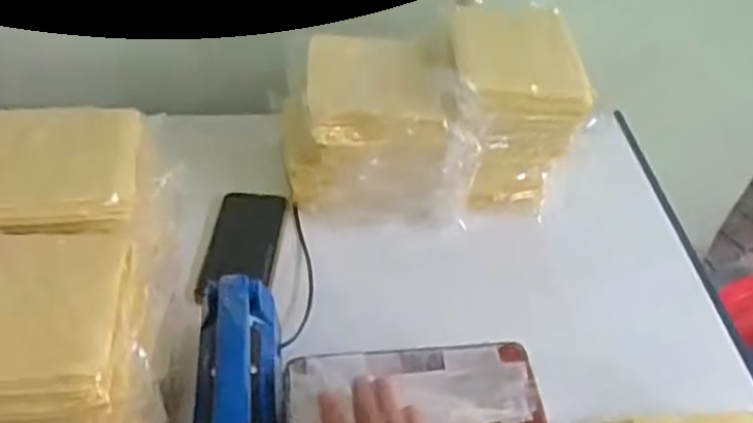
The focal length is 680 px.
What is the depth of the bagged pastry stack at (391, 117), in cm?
76.6
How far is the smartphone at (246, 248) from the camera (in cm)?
76.1
